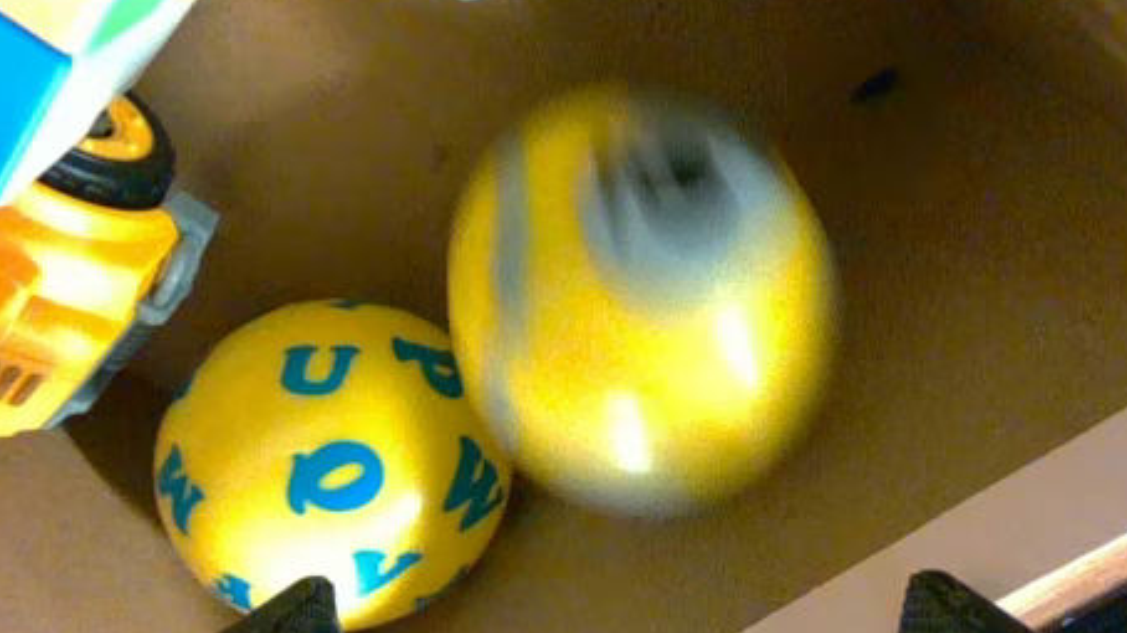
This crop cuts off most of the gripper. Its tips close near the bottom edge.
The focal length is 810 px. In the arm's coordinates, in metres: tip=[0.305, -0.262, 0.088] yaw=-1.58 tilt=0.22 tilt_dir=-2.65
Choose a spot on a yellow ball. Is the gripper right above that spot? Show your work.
Yellow ball: at (333, 477)
Where the gripper would land: (601, 425)
Offset right in the image ≈ -0.045 m
Offset up in the image ≈ -0.018 m
Image right, in the arm's axes = (cos(yaw), sin(yaw)) = (cos(-1.58), sin(-1.58)) = (-0.009, -1.000)
Image up, in the arm's axes = (-sin(yaw), cos(yaw)) = (1.000, -0.009)
Move = offset right × image right + offset up × image up = -0.045 × (-0.009, -1.000) + (-0.018) × (1.000, -0.009) = (-0.018, 0.045) m
Goal = tip + move = (0.305, -0.262) + (-0.018, 0.045) = (0.287, -0.217) m
Length of the move = √((-0.018)² + 0.045²) = 0.048 m
Lined up (within 0.02 m)? 0.048 ≥ 0.02, so no
